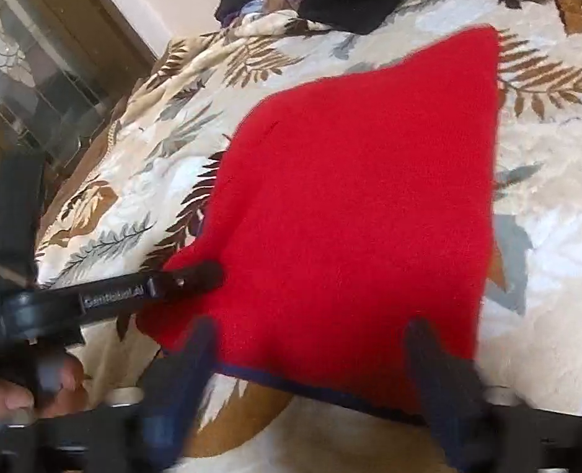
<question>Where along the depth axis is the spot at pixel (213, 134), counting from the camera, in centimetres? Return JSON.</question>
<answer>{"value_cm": 41.2}</answer>
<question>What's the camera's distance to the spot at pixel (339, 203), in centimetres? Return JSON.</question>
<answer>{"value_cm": 18.9}</answer>
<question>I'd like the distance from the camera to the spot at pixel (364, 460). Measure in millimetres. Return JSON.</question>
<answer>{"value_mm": 146}</answer>
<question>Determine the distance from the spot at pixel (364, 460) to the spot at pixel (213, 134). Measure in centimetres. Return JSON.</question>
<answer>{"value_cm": 36.2}</answer>
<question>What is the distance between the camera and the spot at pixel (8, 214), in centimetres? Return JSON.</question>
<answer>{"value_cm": 15.0}</answer>
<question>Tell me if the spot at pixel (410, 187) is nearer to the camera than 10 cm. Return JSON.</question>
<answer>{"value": false}</answer>
